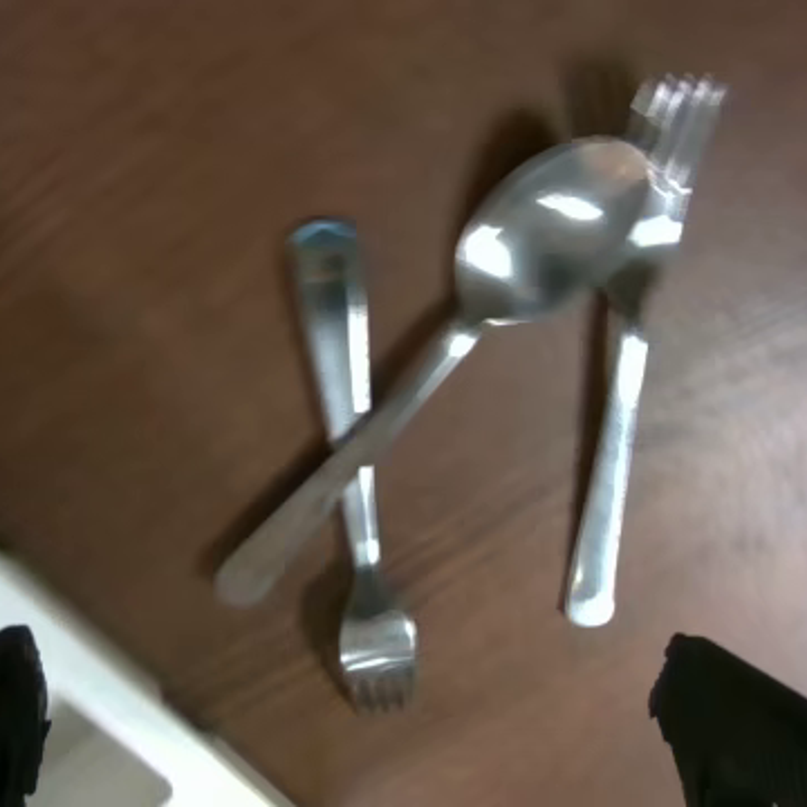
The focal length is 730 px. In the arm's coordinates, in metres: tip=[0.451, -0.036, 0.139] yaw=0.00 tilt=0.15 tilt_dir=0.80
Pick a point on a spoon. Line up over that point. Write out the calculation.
Spoon: pixel (548, 227)
Spot straight below the gripper: (303, 366)
Error right in the image ≈ 0.073 m
Error up in the image ≈ 0.044 m
Image right, in the arm's axes = (cos(yaw), sin(yaw)) = (cos(0.00), sin(0.00)) = (1.000, 0.000)
Image up, in the arm's axes = (-sin(yaw), cos(yaw)) = (0.000, 1.000)
Move = error right × image right + error up × image up = 0.073 × (1.000, 0.000) + 0.044 × (0.000, 1.000) = (0.073, 0.044) m
Target = tip + move = (0.451, -0.036) + (0.073, 0.044) = (0.524, 0.008) m
Length of the move = √(0.073² + 0.044²) = 0.085 m
Lined up to begin with (within 0.02 m)? 0.085 ≥ 0.02, so no
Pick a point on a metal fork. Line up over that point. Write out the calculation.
Metal fork: pixel (379, 626)
Spot straight below the gripper: (303, 366)
Error right in the image ≈ 0.025 m
Error up in the image ≈ -0.095 m
Image right, in the arm's axes = (cos(yaw), sin(yaw)) = (cos(0.00), sin(0.00)) = (1.000, 0.000)
Image up, in the arm's axes = (-sin(yaw), cos(yaw)) = (0.000, 1.000)
Move = error right × image right + error up × image up = 0.025 × (1.000, 0.000) + (-0.095) × (0.000, 1.000) = (0.025, -0.095) m
Target = tip + move = (0.451, -0.036) + (0.025, -0.095) = (0.476, -0.131) m
Length of the move = √(0.025² + (-0.095)²) = 0.098 m
Lined up to begin with (within 0.02 m)? 0.098 ≥ 0.02, so no
